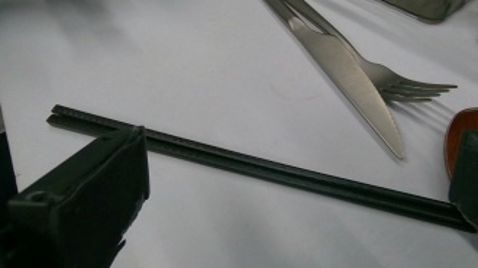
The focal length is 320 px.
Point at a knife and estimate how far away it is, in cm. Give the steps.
Pixel: (333, 58)
Endpoints: (320, 67), (344, 46)
Size in pixels = sqrt((344 - 320)^2 + (67 - 46)^2) = 32 px
True size ≈ 2.1 cm
Depth = focal length * true size / size in pixels = 320 * 2.1 / 32 = 21.0 cm
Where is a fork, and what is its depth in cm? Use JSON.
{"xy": [397, 87], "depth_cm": 17.9}
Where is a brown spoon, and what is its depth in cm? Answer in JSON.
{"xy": [474, 119], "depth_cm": 14.3}
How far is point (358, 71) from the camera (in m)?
0.189
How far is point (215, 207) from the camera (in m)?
0.151
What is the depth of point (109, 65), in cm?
23.8
